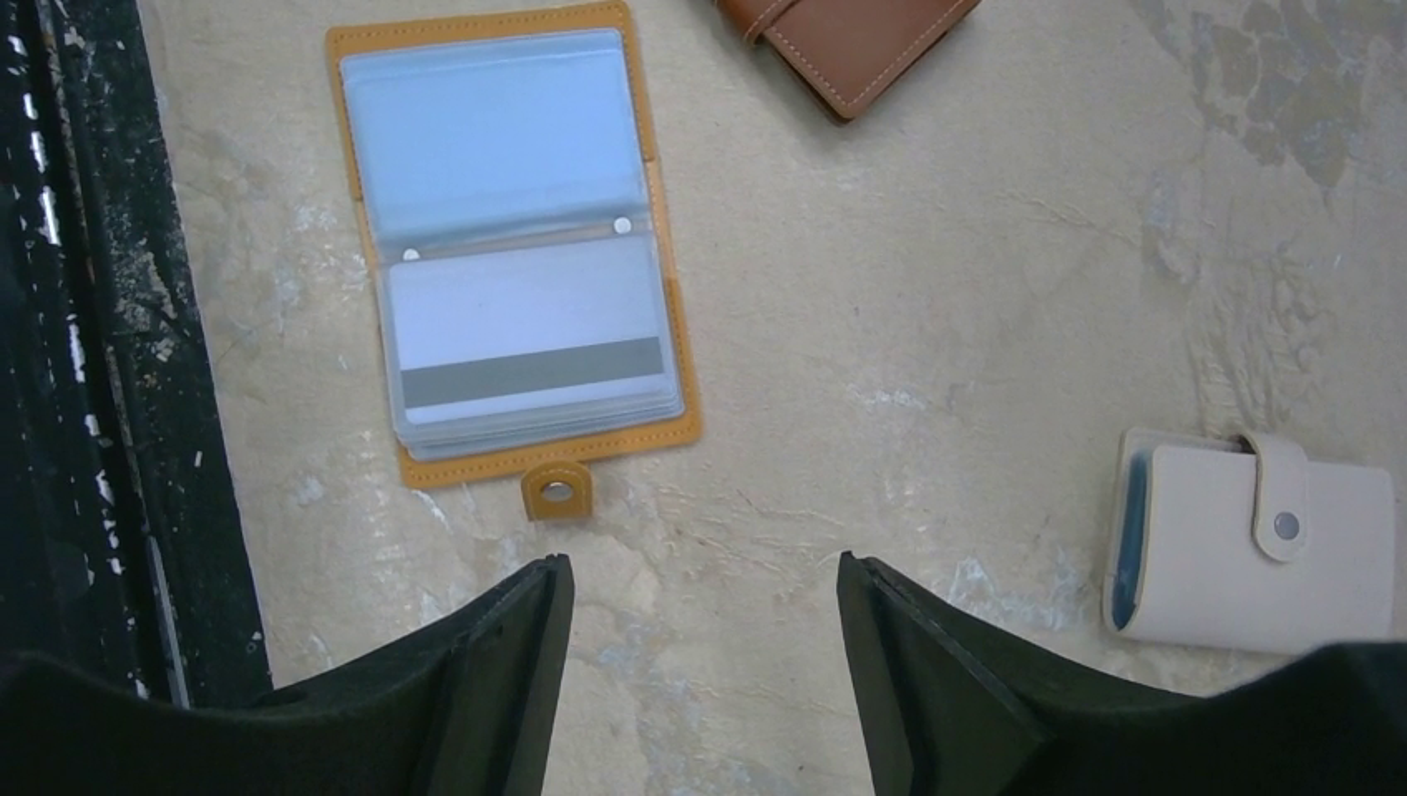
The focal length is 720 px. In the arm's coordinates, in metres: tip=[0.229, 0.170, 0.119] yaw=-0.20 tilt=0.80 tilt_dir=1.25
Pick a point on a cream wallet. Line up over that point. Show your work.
Cream wallet: pixel (1253, 538)
Going straight down, the gripper lands at: (667, 526)
Error right in the image ≈ 0.211 m
Error up in the image ≈ -0.006 m
Image right, in the arm's axes = (cos(yaw), sin(yaw)) = (cos(-0.20), sin(-0.20)) = (0.980, -0.199)
Image up, in the arm's axes = (-sin(yaw), cos(yaw)) = (0.199, 0.980)
Move = error right × image right + error up × image up = 0.211 × (0.980, -0.199) + (-0.006) × (0.199, 0.980) = (0.206, -0.048) m
Target = tip + move = (0.229, 0.170) + (0.206, -0.048) = (0.435, 0.122) m
Distance to move = √(0.206² + (-0.048)²) = 0.212 m
Lined up before moving (within 0.02 m)? 0.212 ≥ 0.02, so no
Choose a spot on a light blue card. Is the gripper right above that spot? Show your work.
Light blue card: pixel (491, 141)
Going straight down, the gripper lands at: (667, 526)
Error right in the image ≈ -0.061 m
Error up in the image ≈ 0.133 m
Image right, in the arm's axes = (cos(yaw), sin(yaw)) = (cos(-0.20), sin(-0.20)) = (0.980, -0.199)
Image up, in the arm's axes = (-sin(yaw), cos(yaw)) = (0.199, 0.980)
Move = error right × image right + error up × image up = -0.061 × (0.980, -0.199) + 0.133 × (0.199, 0.980) = (-0.033, 0.142) m
Target = tip + move = (0.229, 0.170) + (-0.033, 0.142) = (0.196, 0.312) m
Distance to move = √((-0.033)² + 0.142²) = 0.146 m
Lined up (within 0.02 m)? 0.146 ≥ 0.02, so no
